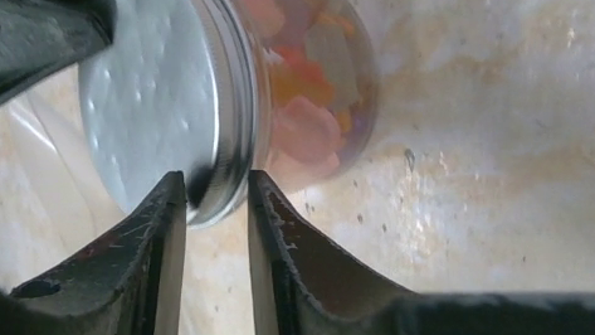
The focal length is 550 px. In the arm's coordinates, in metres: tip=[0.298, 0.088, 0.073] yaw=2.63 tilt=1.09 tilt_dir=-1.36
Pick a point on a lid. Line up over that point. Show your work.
Lid: at (166, 86)
Where the gripper would land: (302, 162)
Gap right in the picture ≈ -0.015 m
Gap up in the picture ≈ 0.025 m
Picture right, in the arm's axes = (cos(yaw), sin(yaw)) = (cos(2.63), sin(2.63)) = (-0.872, 0.490)
Picture up, in the arm's axes = (-sin(yaw), cos(yaw)) = (-0.490, -0.872)
Move = gap right · picture right + gap up · picture up = -0.015 · (-0.872, 0.490) + 0.025 · (-0.490, -0.872) = (0.001, -0.029) m
New position = tip + move = (0.298, 0.088) + (0.001, -0.029) = (0.299, 0.059) m
Length of the move = √(0.001² + (-0.029)²) = 0.029 m
Lined up before the move (within 0.02 m)? 0.029 ≥ 0.02, so no
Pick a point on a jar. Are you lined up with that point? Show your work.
Jar: at (229, 83)
Where the gripper would land: (302, 162)
Gap right in the picture ≈ 0.006 m, after correcting for the viewing angle (in raw pixels, the point is left of the landing spot)
Gap up in the picture ≈ 0.028 m
Picture right, in the arm's axes = (cos(yaw), sin(yaw)) = (cos(2.63), sin(2.63)) = (-0.872, 0.490)
Picture up, in the arm's axes = (-sin(yaw), cos(yaw)) = (-0.490, -0.872)
Move = gap right · picture right + gap up · picture up = 0.006 · (-0.872, 0.490) + 0.028 · (-0.490, -0.872) = (-0.019, -0.021) m
New position = tip + move = (0.298, 0.088) + (-0.019, -0.021) = (0.279, 0.067) m
Length of the move = √((-0.019)² + (-0.021)²) = 0.028 m
Lined up (within 0.02 m)? 0.028 ≥ 0.02, so no
